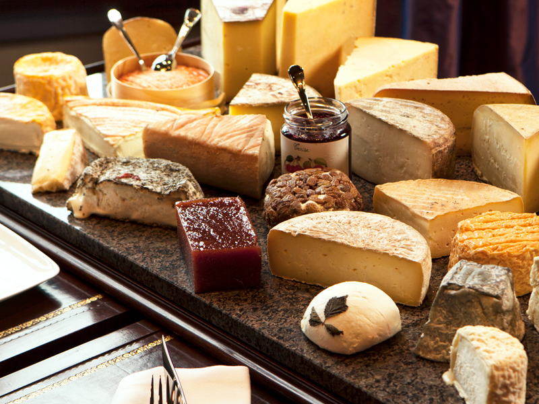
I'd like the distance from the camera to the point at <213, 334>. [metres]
Approx. 0.790 metres.
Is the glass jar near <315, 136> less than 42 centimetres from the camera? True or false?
False.
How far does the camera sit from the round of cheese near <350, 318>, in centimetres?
Approx. 72.7 centimetres.
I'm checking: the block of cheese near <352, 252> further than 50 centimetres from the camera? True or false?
True.
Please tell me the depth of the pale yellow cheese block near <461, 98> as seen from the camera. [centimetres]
Approx. 103.5 centimetres.
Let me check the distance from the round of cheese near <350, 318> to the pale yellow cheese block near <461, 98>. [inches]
Approx. 15.9 inches.
